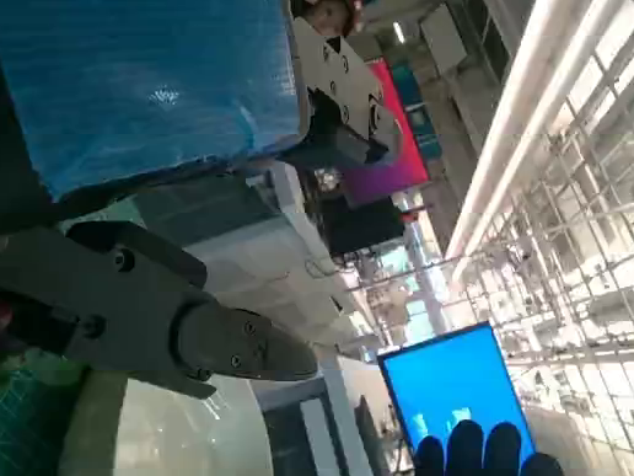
The estimated depth of pixel (x=359, y=395) from the camera is 144 cm.
In this image, the depth of pixel (x=442, y=407) is roughly 130 cm.
Pixel (x=434, y=432) lies at roughly 129 cm from the camera.
Between pixel (x=106, y=444) and pixel (x=455, y=170), the one that lies farther from the camera is pixel (x=455, y=170).
